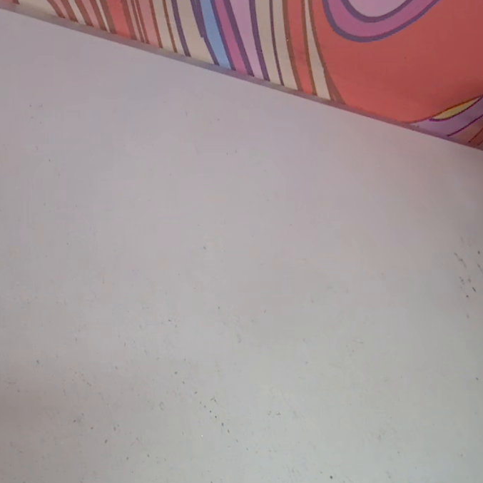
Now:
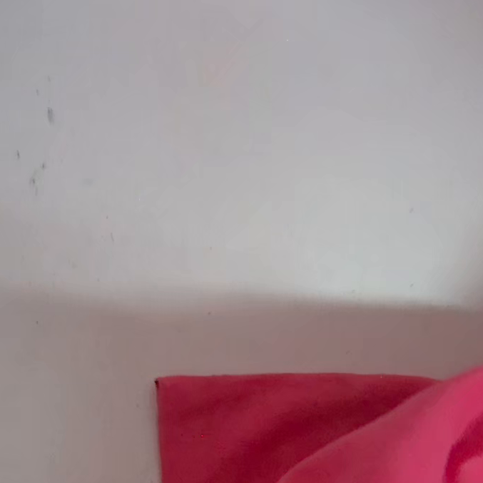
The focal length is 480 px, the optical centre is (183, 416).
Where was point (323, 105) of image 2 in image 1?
[111, 172]
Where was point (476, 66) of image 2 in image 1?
[231, 133]
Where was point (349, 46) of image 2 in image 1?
[124, 125]
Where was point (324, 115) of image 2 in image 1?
[113, 180]
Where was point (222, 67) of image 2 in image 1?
[10, 149]
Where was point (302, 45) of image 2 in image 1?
[82, 126]
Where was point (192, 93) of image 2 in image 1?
out of view
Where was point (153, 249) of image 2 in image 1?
out of view
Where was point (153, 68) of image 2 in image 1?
out of view
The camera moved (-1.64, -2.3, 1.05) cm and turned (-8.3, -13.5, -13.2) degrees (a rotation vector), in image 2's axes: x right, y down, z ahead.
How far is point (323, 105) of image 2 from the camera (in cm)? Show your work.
Match in image 1: (111, 172)
Lens distortion: small, but non-square pixels can throw off triangulation
Estimated depth ≈ 26.6 cm
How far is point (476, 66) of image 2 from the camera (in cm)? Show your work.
Match in image 1: (231, 133)
Lens distortion: small, but non-square pixels can throw off triangulation
Estimated depth ≈ 30.3 cm
